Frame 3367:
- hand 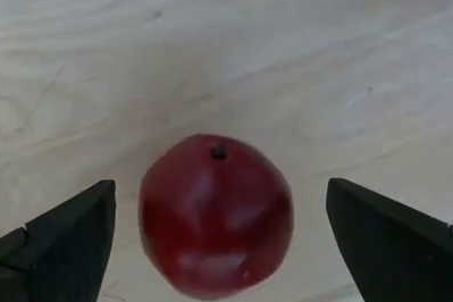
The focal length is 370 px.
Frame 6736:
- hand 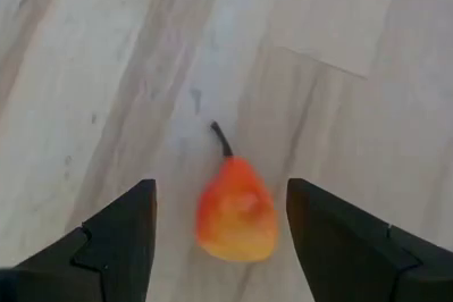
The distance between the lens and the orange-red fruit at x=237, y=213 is 12 centimeters.
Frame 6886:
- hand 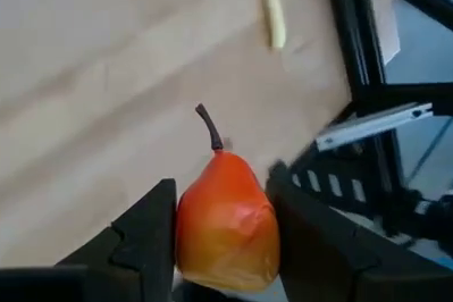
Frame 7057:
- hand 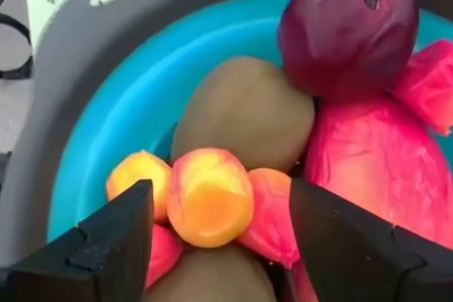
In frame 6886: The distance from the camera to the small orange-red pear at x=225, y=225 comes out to 9 centimeters.
